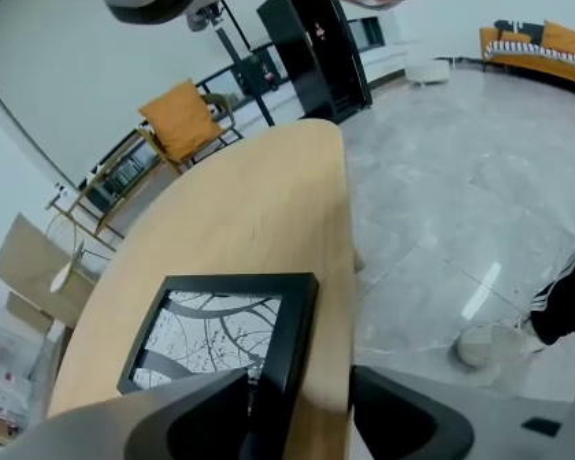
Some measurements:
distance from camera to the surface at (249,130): 1.65 m
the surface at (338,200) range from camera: 0.17 m
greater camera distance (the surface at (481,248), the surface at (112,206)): The surface at (112,206)
